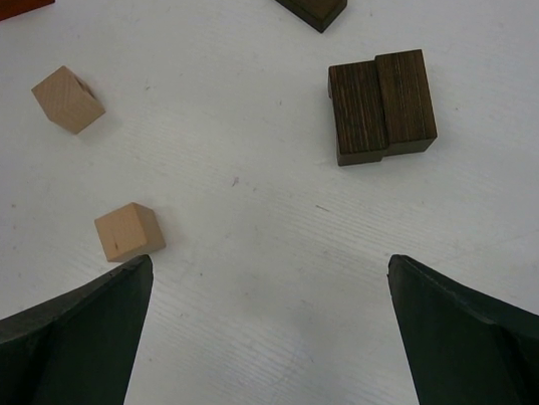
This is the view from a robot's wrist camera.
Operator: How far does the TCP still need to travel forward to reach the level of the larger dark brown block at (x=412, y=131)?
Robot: Approx. 11 cm.
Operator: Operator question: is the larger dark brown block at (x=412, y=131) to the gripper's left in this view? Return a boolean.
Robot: False
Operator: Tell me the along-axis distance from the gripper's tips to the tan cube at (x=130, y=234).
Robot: The tan cube at (x=130, y=234): 6 cm.
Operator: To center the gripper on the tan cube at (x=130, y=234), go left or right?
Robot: The answer is left.
